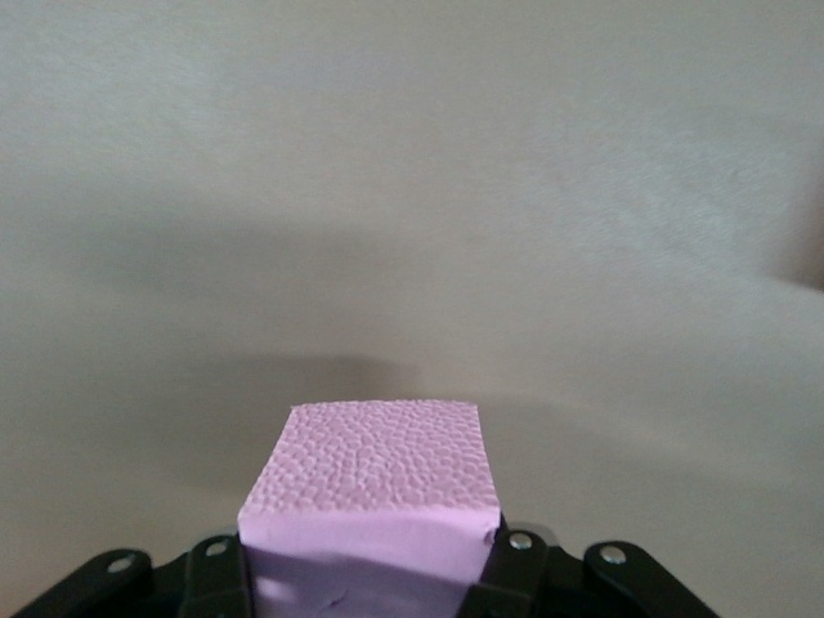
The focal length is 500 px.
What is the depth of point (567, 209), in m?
0.214
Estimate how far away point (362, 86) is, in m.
0.209
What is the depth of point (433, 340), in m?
0.226
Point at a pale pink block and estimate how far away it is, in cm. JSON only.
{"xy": [370, 515], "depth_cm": 10.6}
